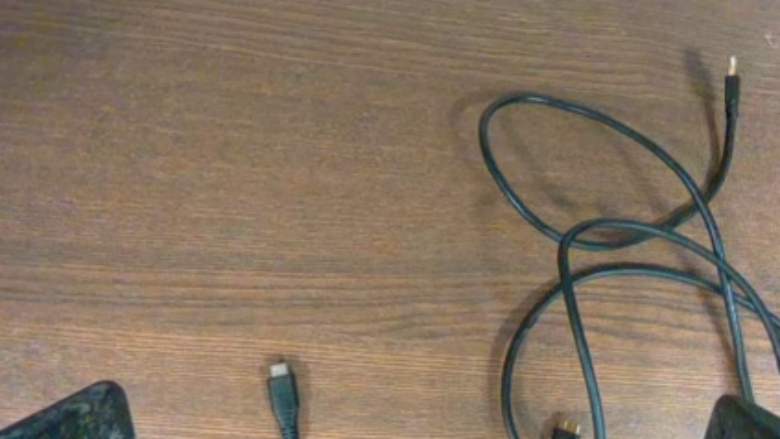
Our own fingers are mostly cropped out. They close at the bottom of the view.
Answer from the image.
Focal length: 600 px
Prompt: What lateral correction lines the TCP up with the small plug at pixel column 567, row 432?
Response: I'd say 0.080 metres right.

Prompt: Tool tip moves 0.1 metres along its heading. Still short of the small plug at pixel column 567, row 432 afterwards?
Response: yep

